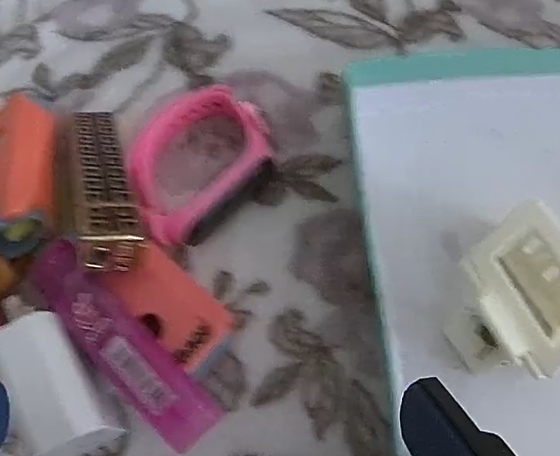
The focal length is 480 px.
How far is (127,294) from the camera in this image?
0.153 metres

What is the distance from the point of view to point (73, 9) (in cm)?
23.0

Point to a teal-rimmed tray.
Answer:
(357, 173)

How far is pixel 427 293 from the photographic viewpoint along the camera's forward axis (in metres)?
0.167

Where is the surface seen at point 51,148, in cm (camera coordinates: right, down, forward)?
(-8.9, -3.2, 17.2)

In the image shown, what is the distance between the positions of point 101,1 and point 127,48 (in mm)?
46

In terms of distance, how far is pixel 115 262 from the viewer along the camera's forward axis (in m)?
0.144

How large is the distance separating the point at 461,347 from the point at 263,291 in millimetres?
74

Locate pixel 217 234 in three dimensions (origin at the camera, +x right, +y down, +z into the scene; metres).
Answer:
(-0.023, 0.003, 0.181)

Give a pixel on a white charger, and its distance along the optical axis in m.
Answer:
(52, 392), 0.123 m

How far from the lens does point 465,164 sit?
0.183 metres

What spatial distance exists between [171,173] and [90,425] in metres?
0.105

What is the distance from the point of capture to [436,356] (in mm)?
159

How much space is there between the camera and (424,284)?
168 mm

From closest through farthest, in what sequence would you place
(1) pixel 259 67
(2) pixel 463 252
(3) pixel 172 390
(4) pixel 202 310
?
1. (3) pixel 172 390
2. (4) pixel 202 310
3. (2) pixel 463 252
4. (1) pixel 259 67

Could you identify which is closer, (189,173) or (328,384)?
(328,384)

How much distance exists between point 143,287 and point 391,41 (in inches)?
6.10

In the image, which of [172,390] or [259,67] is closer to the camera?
[172,390]

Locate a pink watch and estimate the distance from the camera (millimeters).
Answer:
[200,165], 191 millimeters

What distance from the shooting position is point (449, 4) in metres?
0.219
